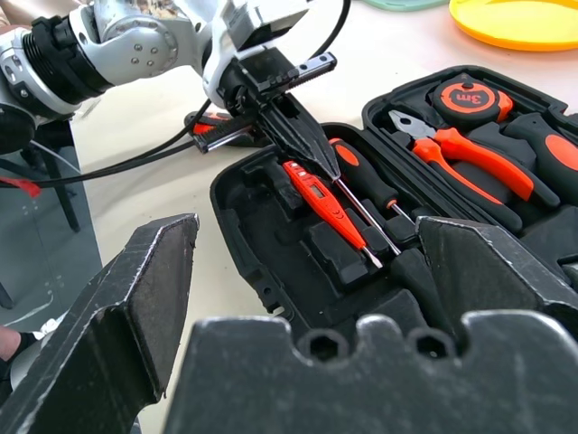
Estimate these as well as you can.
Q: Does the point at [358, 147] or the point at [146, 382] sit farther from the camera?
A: When the point at [358, 147] and the point at [146, 382] are compared by camera distance, the farther is the point at [358, 147].
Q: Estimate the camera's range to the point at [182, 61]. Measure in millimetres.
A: From the viewpoint of this photo, the point at [182, 61] is 289 mm away.
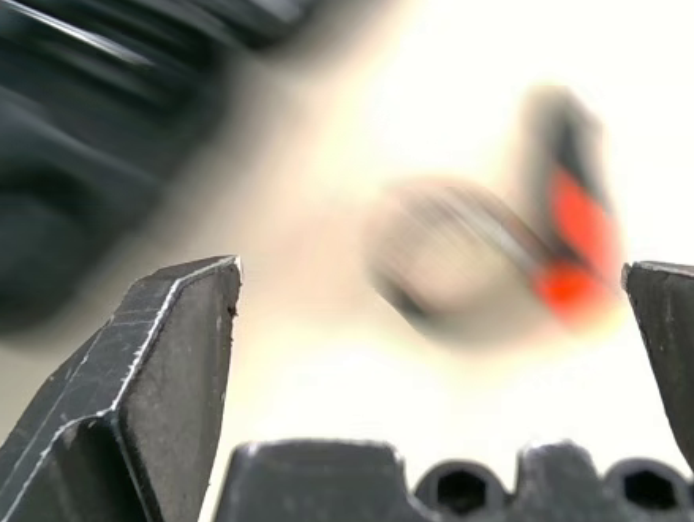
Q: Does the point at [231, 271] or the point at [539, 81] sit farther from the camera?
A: When the point at [231, 271] and the point at [539, 81] are compared by camera distance, the farther is the point at [539, 81].
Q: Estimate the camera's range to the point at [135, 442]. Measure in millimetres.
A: From the viewpoint of this photo, the point at [135, 442] is 62 mm away.
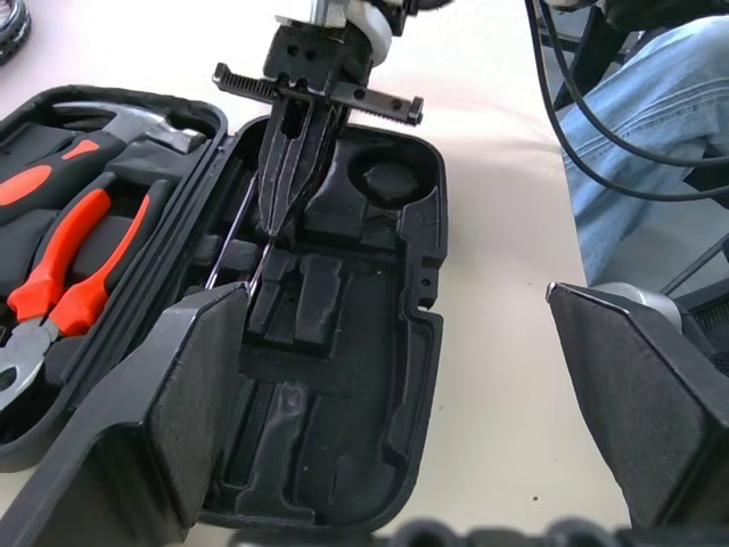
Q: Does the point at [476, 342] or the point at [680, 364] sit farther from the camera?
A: When the point at [476, 342] and the point at [680, 364] are compared by camera distance, the farther is the point at [476, 342].
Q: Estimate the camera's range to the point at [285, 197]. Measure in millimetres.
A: From the viewpoint of this photo, the point at [285, 197] is 244 mm away.
